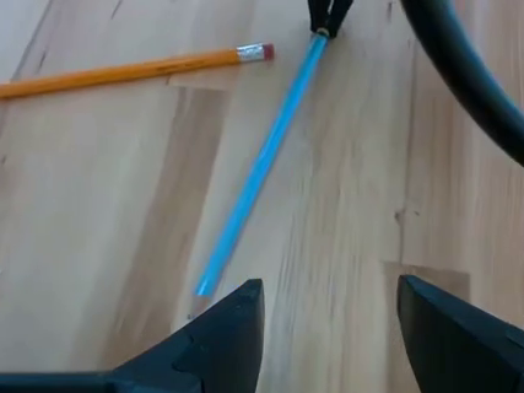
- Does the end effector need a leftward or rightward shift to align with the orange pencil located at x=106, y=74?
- Left
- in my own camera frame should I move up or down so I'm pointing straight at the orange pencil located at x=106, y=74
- Up
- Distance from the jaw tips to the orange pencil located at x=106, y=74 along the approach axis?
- 141 mm
